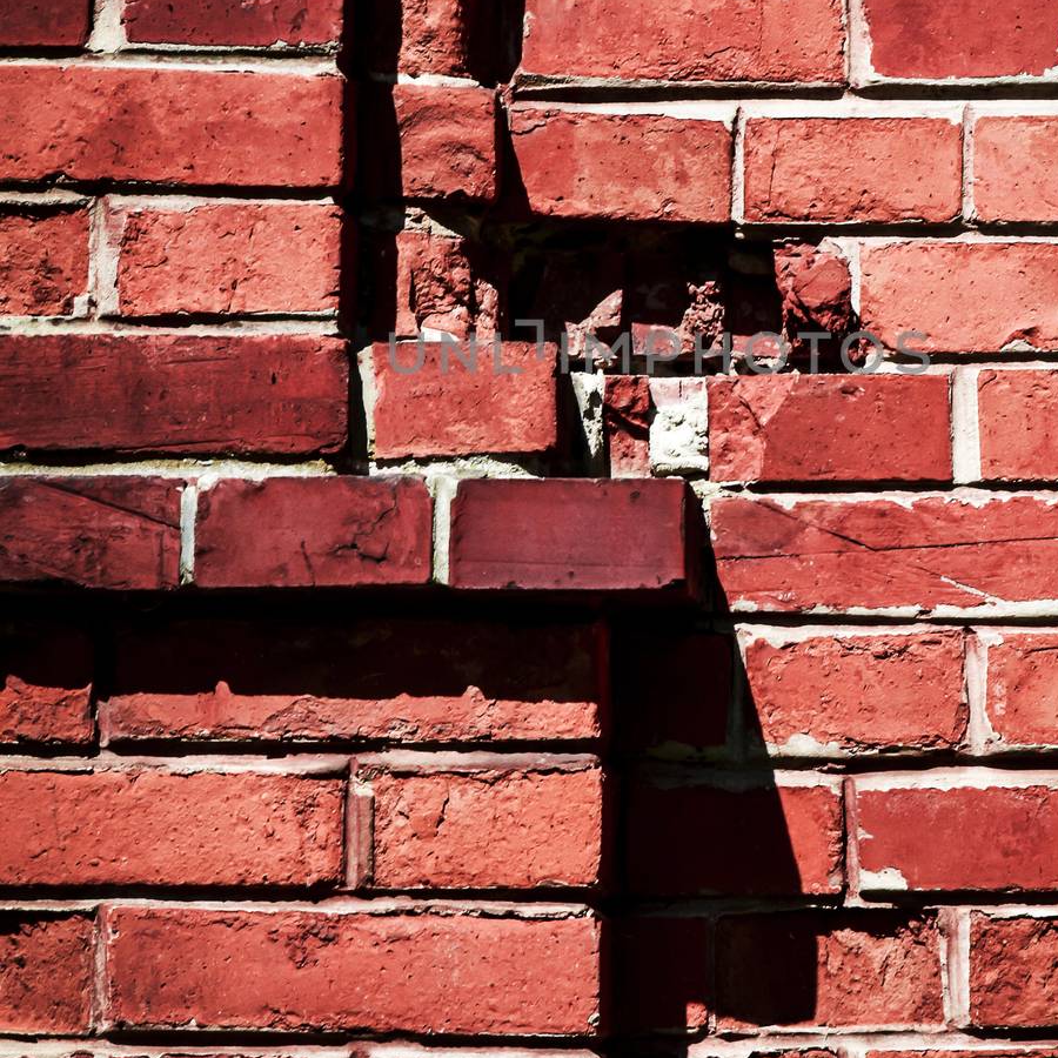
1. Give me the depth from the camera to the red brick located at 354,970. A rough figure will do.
approximately 95 cm
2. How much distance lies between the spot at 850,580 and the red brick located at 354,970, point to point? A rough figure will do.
approximately 30 cm
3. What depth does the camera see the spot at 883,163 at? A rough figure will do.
approximately 105 cm
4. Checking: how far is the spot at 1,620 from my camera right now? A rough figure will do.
approximately 97 cm
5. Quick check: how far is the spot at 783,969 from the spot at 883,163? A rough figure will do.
approximately 41 cm
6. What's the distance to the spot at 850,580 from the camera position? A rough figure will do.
approximately 103 cm
